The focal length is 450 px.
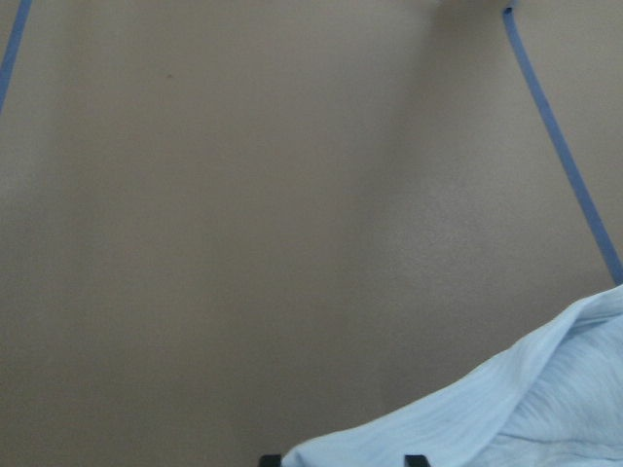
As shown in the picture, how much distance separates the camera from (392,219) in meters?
0.29

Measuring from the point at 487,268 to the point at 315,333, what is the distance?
11.4 cm

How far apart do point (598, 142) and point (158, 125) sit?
32.0 cm

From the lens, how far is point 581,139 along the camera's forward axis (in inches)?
13.09

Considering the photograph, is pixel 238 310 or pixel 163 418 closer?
pixel 163 418

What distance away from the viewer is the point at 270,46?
36.2cm

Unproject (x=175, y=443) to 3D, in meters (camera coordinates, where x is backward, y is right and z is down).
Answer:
(-0.228, -0.069, 0.104)

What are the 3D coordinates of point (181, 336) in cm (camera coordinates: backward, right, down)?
(-25.2, -7.3, 5.6)

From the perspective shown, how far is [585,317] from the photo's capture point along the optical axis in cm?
25.6

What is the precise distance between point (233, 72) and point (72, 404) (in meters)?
0.25

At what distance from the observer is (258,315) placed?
0.851 feet

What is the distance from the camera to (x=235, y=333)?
0.26m

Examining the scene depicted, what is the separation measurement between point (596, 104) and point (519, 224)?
0.14 m

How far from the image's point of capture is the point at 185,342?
0.25m

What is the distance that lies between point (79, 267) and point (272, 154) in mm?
141

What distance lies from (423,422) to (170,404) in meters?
0.13

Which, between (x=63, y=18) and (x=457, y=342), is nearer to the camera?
(x=457, y=342)

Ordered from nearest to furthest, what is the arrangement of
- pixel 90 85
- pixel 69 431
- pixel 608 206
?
1. pixel 69 431
2. pixel 608 206
3. pixel 90 85

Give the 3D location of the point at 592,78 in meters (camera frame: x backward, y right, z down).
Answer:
(-0.363, 0.226, -0.127)

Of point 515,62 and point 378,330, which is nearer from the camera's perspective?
point 378,330

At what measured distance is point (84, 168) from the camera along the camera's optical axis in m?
0.30

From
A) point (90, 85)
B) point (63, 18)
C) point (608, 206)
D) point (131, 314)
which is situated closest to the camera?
point (131, 314)

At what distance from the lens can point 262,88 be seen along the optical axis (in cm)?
34.1
